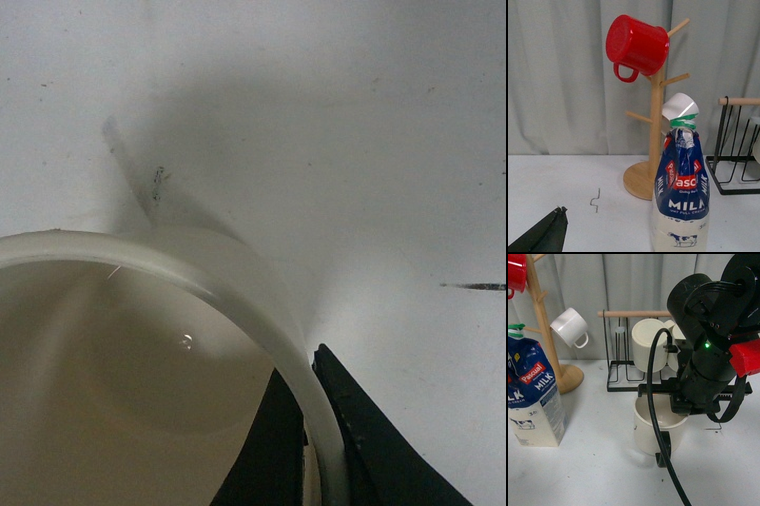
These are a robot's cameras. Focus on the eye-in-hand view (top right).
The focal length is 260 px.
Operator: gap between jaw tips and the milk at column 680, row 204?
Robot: 0.197 metres
